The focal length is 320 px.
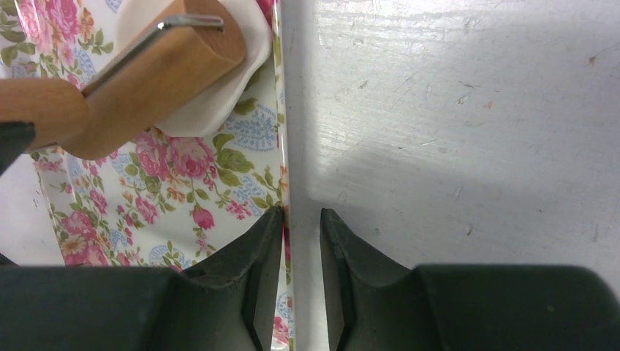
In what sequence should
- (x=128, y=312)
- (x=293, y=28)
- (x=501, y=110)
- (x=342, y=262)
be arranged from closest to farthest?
(x=128, y=312) → (x=342, y=262) → (x=501, y=110) → (x=293, y=28)

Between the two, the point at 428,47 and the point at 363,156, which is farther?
the point at 363,156

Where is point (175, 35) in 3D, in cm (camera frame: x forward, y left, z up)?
(10.6, 4.5, 4.7)

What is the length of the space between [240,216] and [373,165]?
8.0 centimetres

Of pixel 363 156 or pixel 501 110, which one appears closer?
pixel 501 110

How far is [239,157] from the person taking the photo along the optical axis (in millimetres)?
161

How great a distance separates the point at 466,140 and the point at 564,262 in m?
0.06

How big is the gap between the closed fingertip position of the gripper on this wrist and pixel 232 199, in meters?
0.04

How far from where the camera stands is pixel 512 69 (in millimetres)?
104

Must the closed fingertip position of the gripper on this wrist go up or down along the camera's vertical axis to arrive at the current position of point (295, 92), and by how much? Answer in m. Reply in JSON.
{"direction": "up", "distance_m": 0.055}

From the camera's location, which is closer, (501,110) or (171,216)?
(501,110)

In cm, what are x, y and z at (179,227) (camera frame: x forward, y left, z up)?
(20.1, 8.1, -3.3)

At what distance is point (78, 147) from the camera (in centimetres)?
13.5

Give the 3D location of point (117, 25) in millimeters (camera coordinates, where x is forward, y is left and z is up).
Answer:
(151, 92, 72)

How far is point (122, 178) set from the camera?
212 mm

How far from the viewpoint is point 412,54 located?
11.5cm

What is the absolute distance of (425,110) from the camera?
11.9cm

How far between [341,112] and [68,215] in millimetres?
245

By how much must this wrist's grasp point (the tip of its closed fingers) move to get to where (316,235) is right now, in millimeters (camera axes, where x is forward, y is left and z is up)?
(10, -8, -12)

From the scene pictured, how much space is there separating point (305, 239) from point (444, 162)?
0.08 metres

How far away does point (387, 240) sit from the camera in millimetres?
143

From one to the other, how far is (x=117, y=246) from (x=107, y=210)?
0.099 feet

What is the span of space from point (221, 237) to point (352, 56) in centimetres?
12.4

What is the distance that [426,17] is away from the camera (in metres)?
0.11

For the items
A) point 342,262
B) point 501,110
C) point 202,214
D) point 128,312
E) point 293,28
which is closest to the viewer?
point 128,312

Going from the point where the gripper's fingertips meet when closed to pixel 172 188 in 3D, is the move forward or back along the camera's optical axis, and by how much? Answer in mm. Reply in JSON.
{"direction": "forward", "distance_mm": 43}

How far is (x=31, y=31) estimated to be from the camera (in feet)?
0.70
